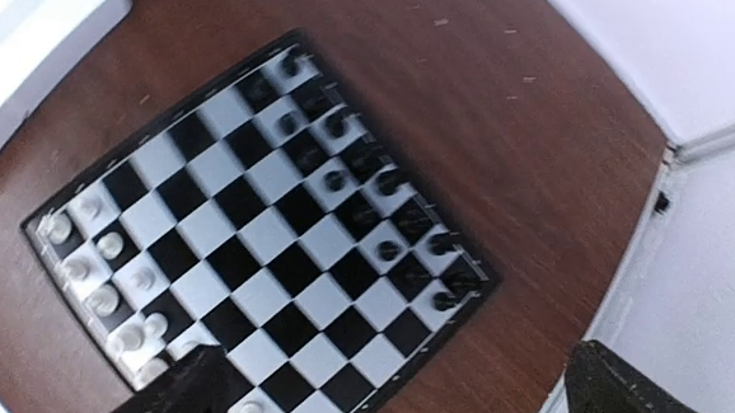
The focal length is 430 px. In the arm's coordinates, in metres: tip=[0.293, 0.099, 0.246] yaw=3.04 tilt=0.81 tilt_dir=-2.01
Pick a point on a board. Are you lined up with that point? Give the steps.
Board: pixel (260, 226)
Spot straight below the gripper: (296, 318)
Error right in the image ≈ -0.029 m
Error up in the image ≈ 0.065 m
Image right, in the arm's axes = (cos(yaw), sin(yaw)) = (cos(3.04), sin(3.04)) = (-0.995, 0.101)
Image up, in the arm's axes = (-sin(yaw), cos(yaw)) = (-0.101, -0.995)
Move = error right × image right + error up × image up = -0.029 × (-0.995, 0.101) + 0.065 × (-0.101, -0.995) = (0.022, -0.068) m
New position = tip + move = (0.293, 0.099) + (0.022, -0.068) = (0.315, 0.031) m
Length of the move = √(0.022² + (-0.068)²) = 0.071 m
Lined up (within 0.02 m)? 0.071 ≥ 0.02, so no
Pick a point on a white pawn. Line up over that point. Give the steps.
White pawn: pixel (103, 300)
Spot straight below the gripper: (296, 318)
Error right in the image ≈ -0.142 m
Error up in the image ≈ 0.001 m
Image right, in the arm's axes = (cos(yaw), sin(yaw)) = (cos(3.04), sin(3.04)) = (-0.995, 0.101)
Image up, in the arm's axes = (-sin(yaw), cos(yaw)) = (-0.101, -0.995)
Move = error right × image right + error up × image up = -0.142 × (-0.995, 0.101) + 0.001 × (-0.101, -0.995) = (0.141, -0.015) m
New position = tip + move = (0.293, 0.099) + (0.141, -0.015) = (0.434, 0.084) m
Length of the move = √(0.141² + (-0.015)²) = 0.142 m
Lined up to begin with (within 0.02 m)? 0.142 ≥ 0.02, so no
